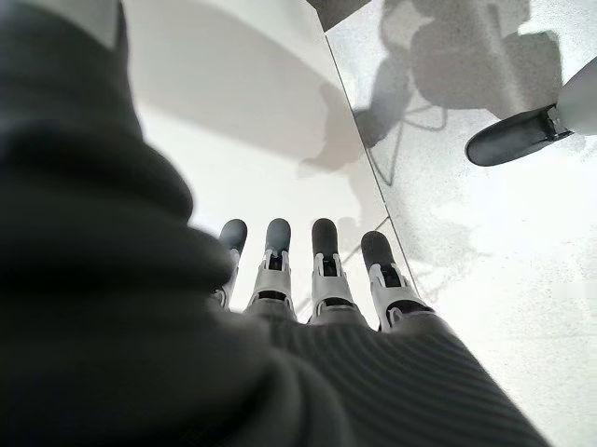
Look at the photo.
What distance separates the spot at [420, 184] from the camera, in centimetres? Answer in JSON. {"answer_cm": 50.8}
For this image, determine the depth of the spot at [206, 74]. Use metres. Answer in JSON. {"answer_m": 0.214}
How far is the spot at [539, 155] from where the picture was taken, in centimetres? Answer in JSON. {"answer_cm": 41.8}
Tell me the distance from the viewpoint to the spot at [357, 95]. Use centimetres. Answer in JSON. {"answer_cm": 52.6}
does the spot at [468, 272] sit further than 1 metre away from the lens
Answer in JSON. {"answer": false}
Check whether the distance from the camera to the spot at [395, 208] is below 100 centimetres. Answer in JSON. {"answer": true}
